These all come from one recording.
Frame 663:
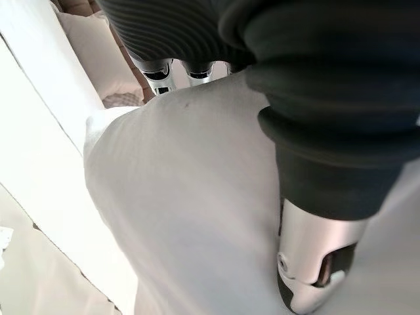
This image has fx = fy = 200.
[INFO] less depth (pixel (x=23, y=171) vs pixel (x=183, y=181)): Pixel (x=183, y=181).
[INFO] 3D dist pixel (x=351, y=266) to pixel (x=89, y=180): 14.4cm.
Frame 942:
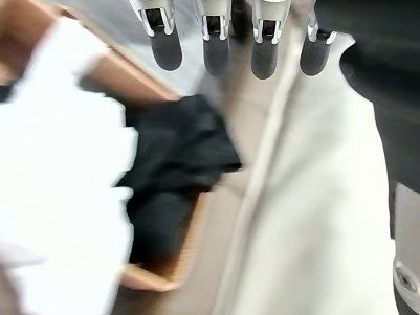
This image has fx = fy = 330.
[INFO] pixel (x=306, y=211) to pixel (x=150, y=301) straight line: 26.5cm.
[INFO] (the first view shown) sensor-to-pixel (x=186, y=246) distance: 10.2cm.
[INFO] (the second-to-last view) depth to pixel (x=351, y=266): 8.0cm.
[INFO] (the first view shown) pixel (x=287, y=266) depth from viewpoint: 8.7cm.
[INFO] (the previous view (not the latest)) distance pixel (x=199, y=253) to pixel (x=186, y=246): 0.7cm.
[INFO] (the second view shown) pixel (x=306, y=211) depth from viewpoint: 50.2cm.
